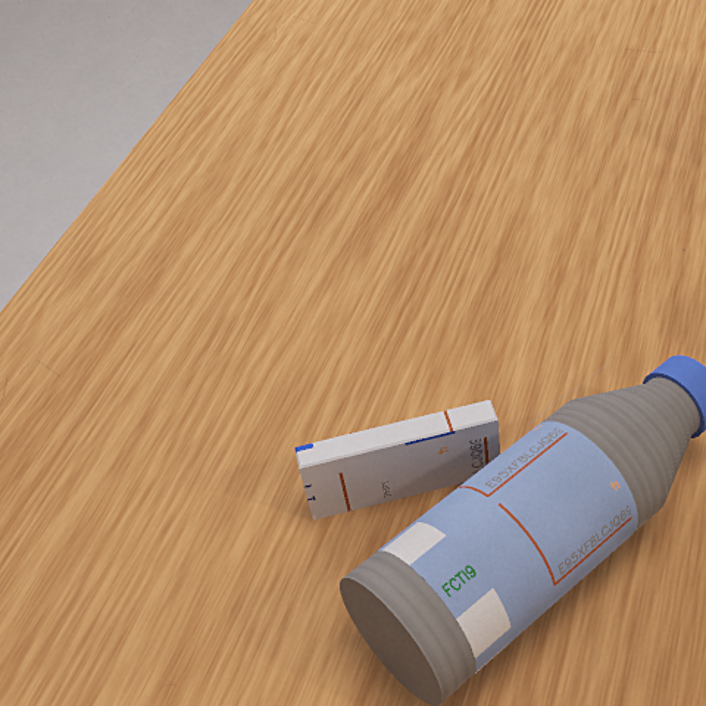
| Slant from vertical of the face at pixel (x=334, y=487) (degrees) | 0 |
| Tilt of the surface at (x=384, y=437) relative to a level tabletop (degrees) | 2 |
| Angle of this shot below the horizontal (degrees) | 44 |
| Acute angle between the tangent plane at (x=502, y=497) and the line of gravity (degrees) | 88 |
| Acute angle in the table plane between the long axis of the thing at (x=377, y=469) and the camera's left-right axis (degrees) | 11 |
